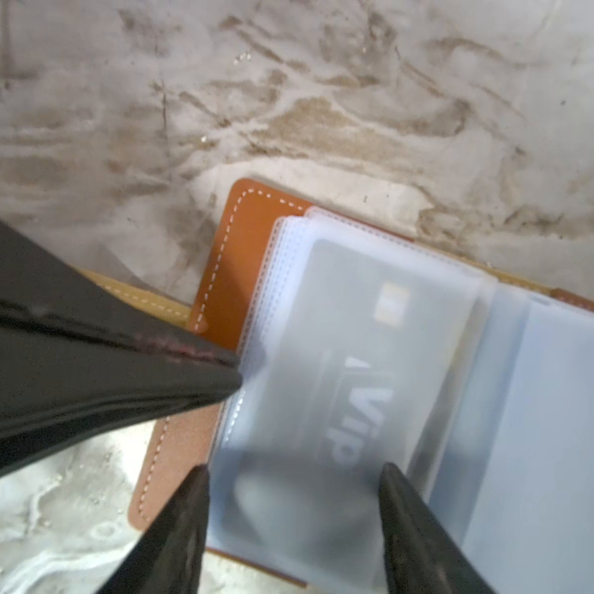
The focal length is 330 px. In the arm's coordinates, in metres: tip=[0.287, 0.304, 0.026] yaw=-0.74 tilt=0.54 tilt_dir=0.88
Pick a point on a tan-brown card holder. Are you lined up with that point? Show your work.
Tan-brown card holder: at (232, 258)
Going straight down, the gripper lands at: (290, 483)
Offset right in the picture ≈ -0.018 m
Offset up in the picture ≈ 0.061 m
Picture right, in the arm's axes = (cos(yaw), sin(yaw)) = (cos(-0.74), sin(-0.74)) = (0.738, -0.674)
Picture up, in the arm's axes = (-sin(yaw), cos(yaw)) = (0.674, 0.738)
Move = offset right · picture right + offset up · picture up = -0.018 · (0.738, -0.674) + 0.061 · (0.674, 0.738) = (0.028, 0.057) m
New position = tip + move = (0.287, 0.304) + (0.028, 0.057) = (0.315, 0.361) m
Length of the move = √(0.028² + 0.057²) = 0.064 m
Lined up (within 0.02 m)? 0.064 ≥ 0.02, so no
